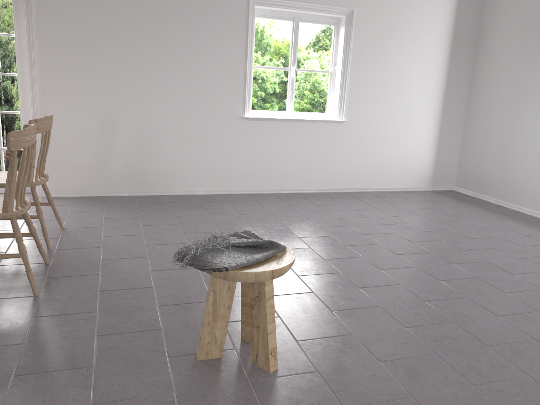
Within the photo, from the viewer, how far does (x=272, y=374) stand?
1.97m

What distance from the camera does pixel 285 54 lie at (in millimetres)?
5277

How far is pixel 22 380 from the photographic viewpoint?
72.6 inches

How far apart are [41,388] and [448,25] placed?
18.4 feet

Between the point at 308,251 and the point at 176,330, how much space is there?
1462 millimetres

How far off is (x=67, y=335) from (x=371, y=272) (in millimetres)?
1915

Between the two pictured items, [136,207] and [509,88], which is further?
[509,88]

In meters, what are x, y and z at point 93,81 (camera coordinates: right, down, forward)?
(-1.72, -1.18, 4.55)

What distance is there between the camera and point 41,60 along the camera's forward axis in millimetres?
4366

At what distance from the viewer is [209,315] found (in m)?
2.01

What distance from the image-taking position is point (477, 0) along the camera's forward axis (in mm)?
5637

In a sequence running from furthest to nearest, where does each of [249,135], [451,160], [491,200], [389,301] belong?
[451,160], [491,200], [249,135], [389,301]

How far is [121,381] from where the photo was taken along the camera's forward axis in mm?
1873

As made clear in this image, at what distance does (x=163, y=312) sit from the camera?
8.04 feet

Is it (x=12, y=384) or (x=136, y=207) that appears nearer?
(x=12, y=384)

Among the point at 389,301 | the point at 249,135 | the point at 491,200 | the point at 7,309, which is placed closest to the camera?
the point at 7,309

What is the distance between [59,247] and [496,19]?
5273 mm

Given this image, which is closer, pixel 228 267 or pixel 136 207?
pixel 228 267

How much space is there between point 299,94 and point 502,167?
8.22 ft

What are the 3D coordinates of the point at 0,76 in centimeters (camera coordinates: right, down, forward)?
(-258, -121, 448)

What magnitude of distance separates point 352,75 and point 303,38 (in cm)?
69

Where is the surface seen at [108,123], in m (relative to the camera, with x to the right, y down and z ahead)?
(-1.62, -0.79, 4.68)

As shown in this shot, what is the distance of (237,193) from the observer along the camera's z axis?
5.27m
